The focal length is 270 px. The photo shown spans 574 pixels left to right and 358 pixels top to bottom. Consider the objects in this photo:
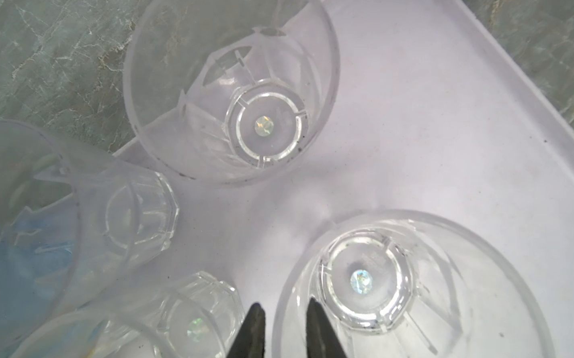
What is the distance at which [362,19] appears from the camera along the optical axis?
18.3cm

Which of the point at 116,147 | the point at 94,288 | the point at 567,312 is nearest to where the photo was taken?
the point at 94,288

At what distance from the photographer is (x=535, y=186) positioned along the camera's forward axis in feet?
0.544

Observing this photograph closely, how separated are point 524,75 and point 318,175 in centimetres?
13.6

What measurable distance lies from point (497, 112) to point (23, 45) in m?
0.367

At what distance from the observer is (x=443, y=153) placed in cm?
17.3

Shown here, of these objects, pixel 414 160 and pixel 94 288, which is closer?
pixel 94 288

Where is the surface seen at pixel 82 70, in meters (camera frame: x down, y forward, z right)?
(-0.083, 0.212, -0.165)

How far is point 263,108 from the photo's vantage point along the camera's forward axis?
0.621 feet

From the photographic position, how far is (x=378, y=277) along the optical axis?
6.65 inches

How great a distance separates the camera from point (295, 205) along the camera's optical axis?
184 mm

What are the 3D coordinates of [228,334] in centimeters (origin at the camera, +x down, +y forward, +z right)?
(9.5, 18.5, -3.9)

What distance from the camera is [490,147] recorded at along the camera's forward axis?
0.557ft

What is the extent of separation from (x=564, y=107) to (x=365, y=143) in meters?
0.126

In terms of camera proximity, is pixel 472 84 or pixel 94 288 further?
pixel 472 84

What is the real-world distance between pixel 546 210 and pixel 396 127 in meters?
0.099

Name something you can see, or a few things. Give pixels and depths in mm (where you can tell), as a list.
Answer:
- lavender tray (488, 123): 170 mm
- clear glass (404, 311)

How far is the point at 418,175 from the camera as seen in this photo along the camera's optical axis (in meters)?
0.175
